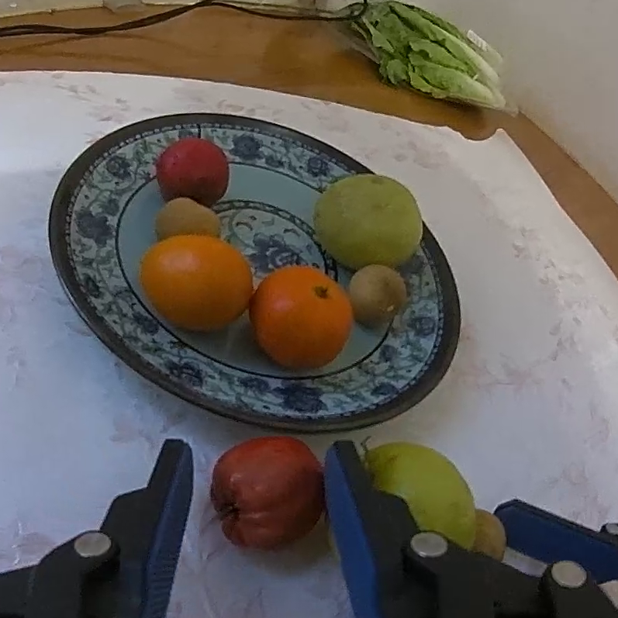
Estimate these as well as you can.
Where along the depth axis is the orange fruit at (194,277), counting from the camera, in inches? Around 5.8 inches.
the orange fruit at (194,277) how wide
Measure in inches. Around 1.4 inches.
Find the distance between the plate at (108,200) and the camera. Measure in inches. Around 7.4 inches.
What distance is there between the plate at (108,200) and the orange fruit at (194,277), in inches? Around 2.7 inches.
